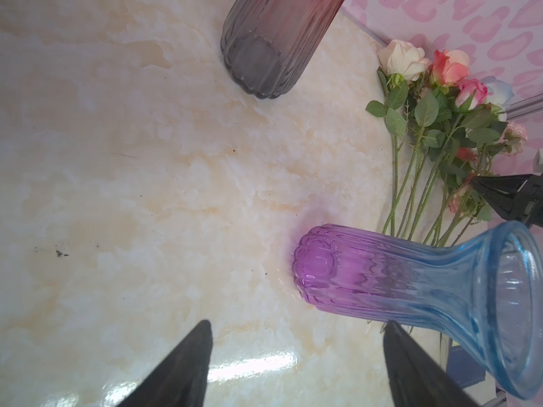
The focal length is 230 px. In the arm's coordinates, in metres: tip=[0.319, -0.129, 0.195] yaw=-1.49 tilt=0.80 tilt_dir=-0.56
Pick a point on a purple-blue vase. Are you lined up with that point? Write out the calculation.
Purple-blue vase: at (470, 290)
Spot straight below the gripper: (202, 276)
Error right in the image ≈ 0.108 m
Error up in the image ≈ 0.008 m (as if seen from straight overhead; perspective puts the point's pixel below the landing spot)
Image right, in the arm's axes = (cos(yaw), sin(yaw)) = (cos(-1.49), sin(-1.49)) = (0.081, -0.997)
Image up, in the arm's axes = (-sin(yaw), cos(yaw)) = (0.997, 0.081)
Move = error right * image right + error up * image up = 0.108 * (0.081, -0.997) + 0.008 * (0.997, 0.081) = (0.017, -0.107) m
New position = tip + move = (0.319, -0.129) + (0.017, -0.107) = (0.336, -0.236) m
Distance to move = sqrt(0.017^2 + (-0.107)^2) = 0.108 m
Lined up (within 0.02 m)? 0.108 >= 0.02, so no
